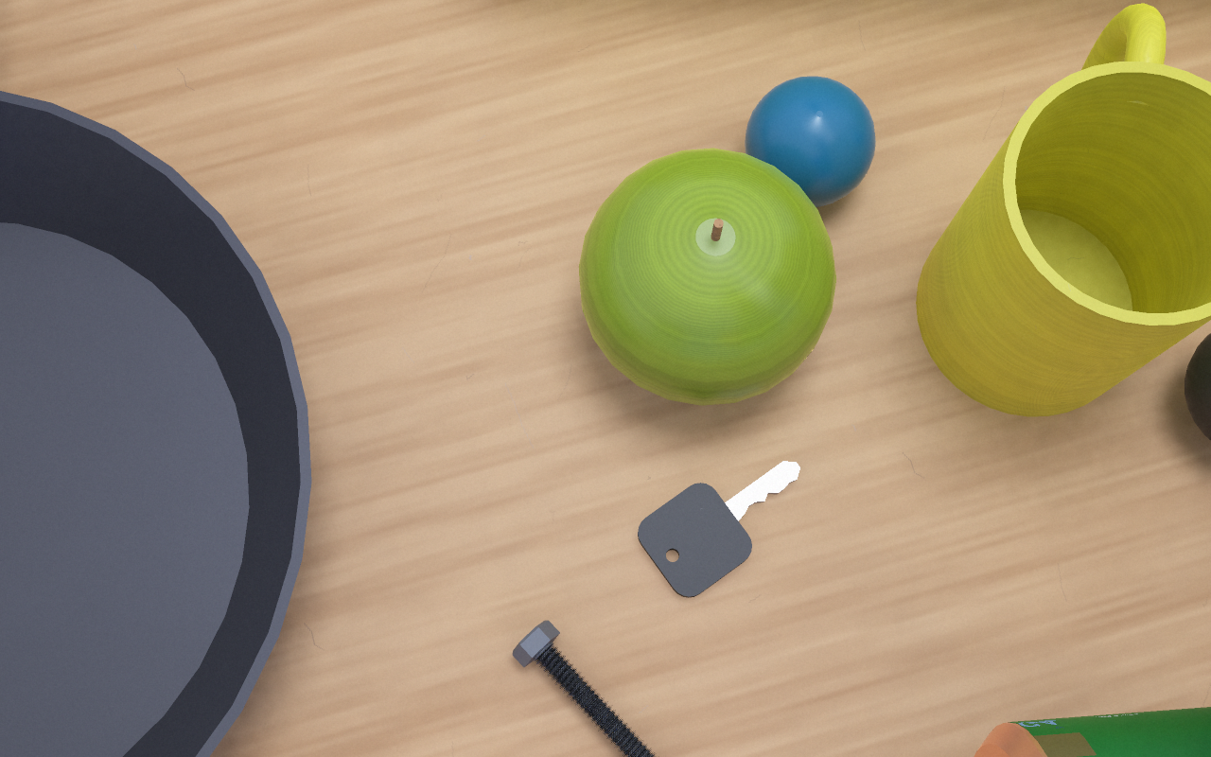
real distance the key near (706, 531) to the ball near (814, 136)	12 centimetres
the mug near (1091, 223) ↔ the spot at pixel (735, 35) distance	13 centimetres
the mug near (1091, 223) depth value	43 centimetres
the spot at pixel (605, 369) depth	43 centimetres
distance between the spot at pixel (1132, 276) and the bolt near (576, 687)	21 centimetres
